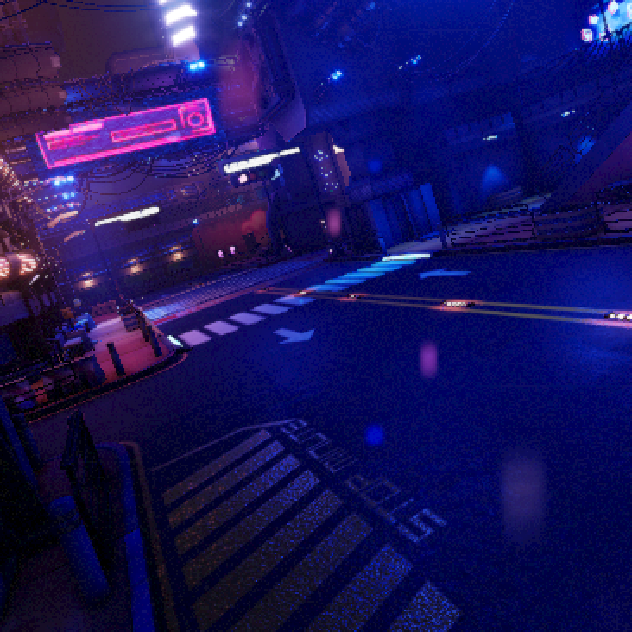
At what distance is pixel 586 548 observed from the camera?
4349mm

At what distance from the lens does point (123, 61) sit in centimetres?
7252

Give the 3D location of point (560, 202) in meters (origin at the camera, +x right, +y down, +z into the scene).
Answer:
(10.90, -5.06, 23.22)

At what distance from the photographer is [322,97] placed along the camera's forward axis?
26.7m

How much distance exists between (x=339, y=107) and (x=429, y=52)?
7.22 meters

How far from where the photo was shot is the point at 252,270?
4788 cm

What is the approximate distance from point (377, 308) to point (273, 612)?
11565 millimetres

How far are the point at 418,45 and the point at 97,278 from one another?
47564 millimetres

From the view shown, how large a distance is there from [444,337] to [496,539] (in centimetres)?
651

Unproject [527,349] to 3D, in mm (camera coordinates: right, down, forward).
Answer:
(3542, 542, 8897)

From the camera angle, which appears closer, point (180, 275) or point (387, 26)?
point (387, 26)

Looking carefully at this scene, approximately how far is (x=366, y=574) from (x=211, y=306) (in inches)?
1025

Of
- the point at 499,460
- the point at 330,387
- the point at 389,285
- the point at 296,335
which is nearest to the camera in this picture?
the point at 499,460

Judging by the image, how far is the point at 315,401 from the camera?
9.97m

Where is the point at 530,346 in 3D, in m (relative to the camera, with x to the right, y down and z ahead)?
(3.64, 0.49, 8.99)

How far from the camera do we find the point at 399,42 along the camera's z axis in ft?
98.7

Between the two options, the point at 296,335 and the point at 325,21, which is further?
the point at 325,21

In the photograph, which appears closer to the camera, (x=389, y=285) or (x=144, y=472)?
(x=144, y=472)

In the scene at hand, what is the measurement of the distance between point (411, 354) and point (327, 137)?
40985 mm

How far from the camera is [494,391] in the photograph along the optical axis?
7.79 metres

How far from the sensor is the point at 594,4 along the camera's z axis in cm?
3188

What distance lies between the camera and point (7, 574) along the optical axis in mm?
6890

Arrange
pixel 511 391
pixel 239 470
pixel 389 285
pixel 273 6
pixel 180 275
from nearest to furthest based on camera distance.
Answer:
pixel 511 391, pixel 239 470, pixel 389 285, pixel 273 6, pixel 180 275
